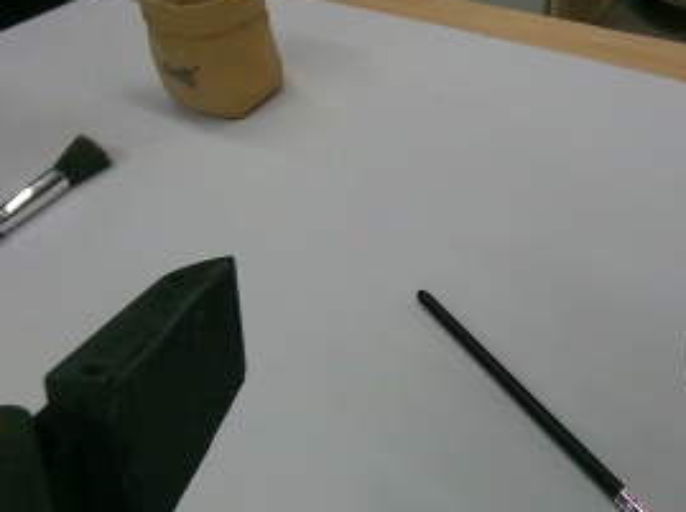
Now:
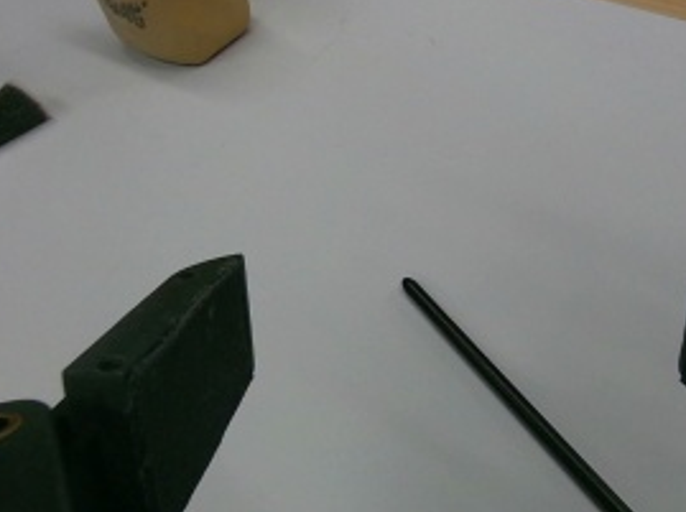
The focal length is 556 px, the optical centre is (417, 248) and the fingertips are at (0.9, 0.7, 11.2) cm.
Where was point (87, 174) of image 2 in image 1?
[147, 209]
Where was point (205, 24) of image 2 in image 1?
[245, 84]
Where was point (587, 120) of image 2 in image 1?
[579, 160]
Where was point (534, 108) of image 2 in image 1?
[532, 150]
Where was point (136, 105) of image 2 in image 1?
[185, 152]
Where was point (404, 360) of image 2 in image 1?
[419, 359]
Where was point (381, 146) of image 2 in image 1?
[397, 183]
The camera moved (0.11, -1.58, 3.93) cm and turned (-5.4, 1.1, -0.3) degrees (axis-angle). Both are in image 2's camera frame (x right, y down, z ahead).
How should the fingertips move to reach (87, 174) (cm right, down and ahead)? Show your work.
Match in image 1: (147, 209)
Lens distortion: small
Without the rotation = (147, 209) rotated by (5.4, -1.1, 0.3) degrees = (131, 154)
Shift in x = 131 - 87 = 44 px
Pixels from centre = 131 - 417 = -286 px
Depth = (focal length * move right - pixels from centre * move ahead) / shift = (556 * 0.11 - (-286) * 3.93) / 44 = (61.16 - (-1123.98)) / 44 = 1185.14 / 44 = 26.9 cm
Right of the camera = (x - centre x) * depth / focal length = (87 - 417) * 26.9 / 556 = -16.0 cm
Down from the camera = (y - centre y) * depth / focal length = (174 - 248) * 26.9 / 556 = -3.6 cm
Offset = (right, down, depth) - fingertips = (-16.0, -3.6, 26.9) - (0.9, 0.7, 11.2) = (-16.9, -4.3, 15.7) cm
Would closing now pinch that exact spot? no
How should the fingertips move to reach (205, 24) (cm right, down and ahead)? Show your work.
Match in image 1: (245, 84)
Lens distortion: small, but the point shifts too little to triangulate reliably
Depth by eye ≈ 30.4 cm
Right of the camera ≈ -11.7 cm
Down from the camera ≈ -12.4 cm
Offset = (right, down, depth) - fingertips = (-11.7, -12.4, 30.4) - (0.9, 0.7, 11.2) = (-12.6, -13.1, 19.2) cm
Would closing now pinch that exact spot? no
